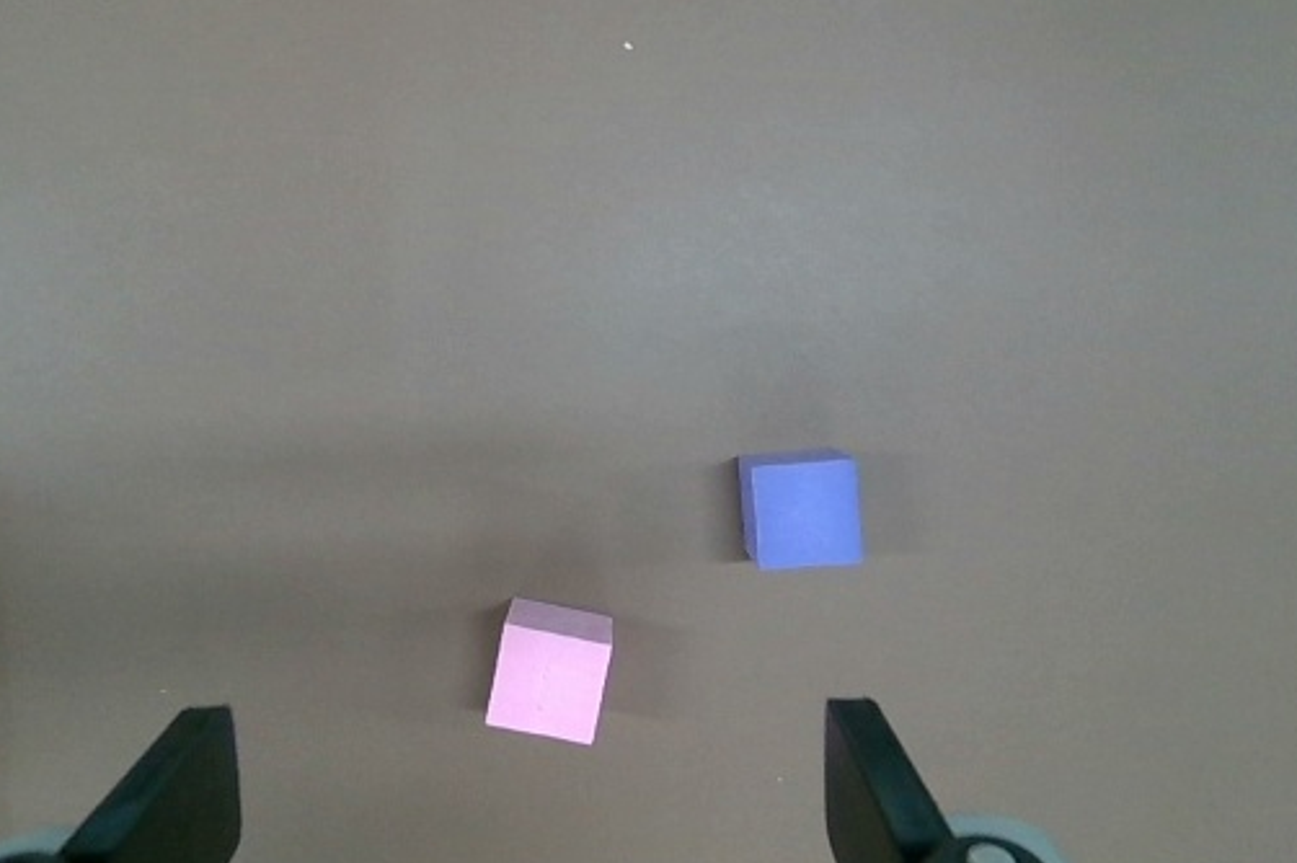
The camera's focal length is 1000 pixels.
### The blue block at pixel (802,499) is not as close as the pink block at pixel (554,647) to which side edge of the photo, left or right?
Left

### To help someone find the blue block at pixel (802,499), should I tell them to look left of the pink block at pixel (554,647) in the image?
No

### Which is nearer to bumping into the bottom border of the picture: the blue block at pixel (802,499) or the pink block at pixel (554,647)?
The pink block

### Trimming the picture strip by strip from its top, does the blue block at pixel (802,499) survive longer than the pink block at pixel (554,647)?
No

